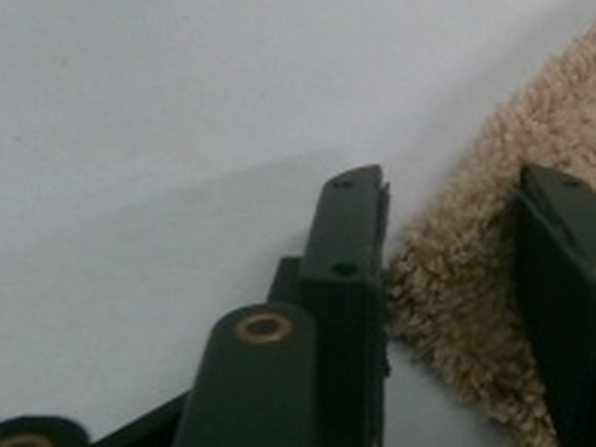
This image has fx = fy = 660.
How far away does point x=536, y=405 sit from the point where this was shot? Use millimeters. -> 92 mm
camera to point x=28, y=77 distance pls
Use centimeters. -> 11.4 cm
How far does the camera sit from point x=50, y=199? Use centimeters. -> 10.8 cm
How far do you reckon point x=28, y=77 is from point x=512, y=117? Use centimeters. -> 8.0 cm
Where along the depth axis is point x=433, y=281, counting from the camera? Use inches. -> 3.7 in
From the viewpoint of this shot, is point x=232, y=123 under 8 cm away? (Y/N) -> N
